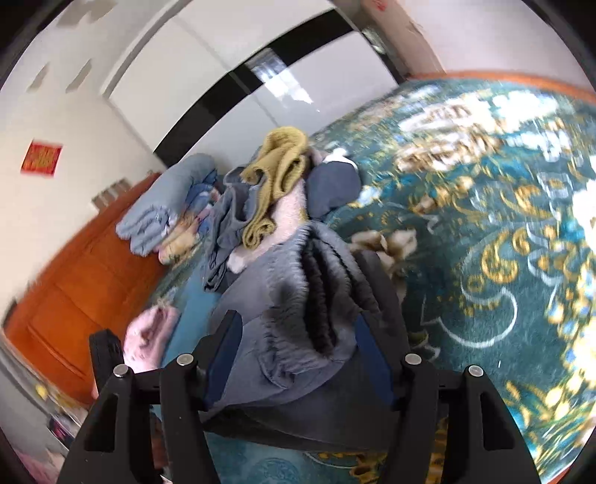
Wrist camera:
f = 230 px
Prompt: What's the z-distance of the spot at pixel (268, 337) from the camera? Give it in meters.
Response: 0.14

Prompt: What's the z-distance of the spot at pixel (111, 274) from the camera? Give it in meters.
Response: 0.95

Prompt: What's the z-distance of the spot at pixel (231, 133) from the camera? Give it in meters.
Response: 1.66

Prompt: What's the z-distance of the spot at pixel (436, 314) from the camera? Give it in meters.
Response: 0.17

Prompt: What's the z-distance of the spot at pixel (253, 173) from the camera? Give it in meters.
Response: 0.45

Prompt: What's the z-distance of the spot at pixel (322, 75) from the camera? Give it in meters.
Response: 1.34

